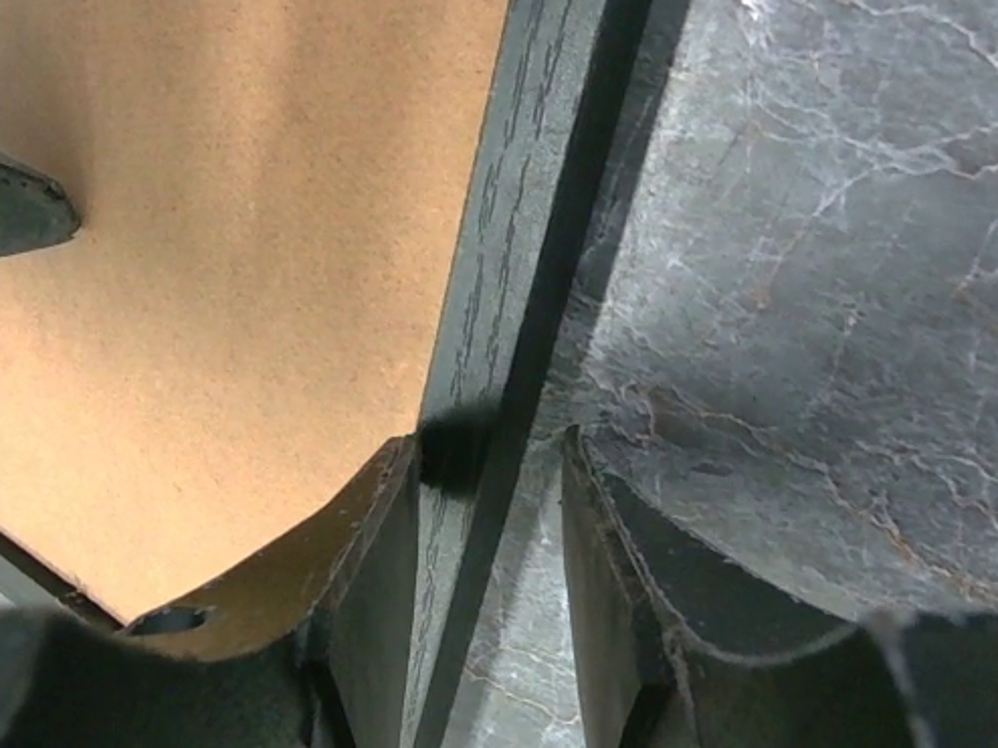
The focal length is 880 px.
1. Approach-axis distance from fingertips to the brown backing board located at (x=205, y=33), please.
2.6 in
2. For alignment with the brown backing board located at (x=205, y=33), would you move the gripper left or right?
left
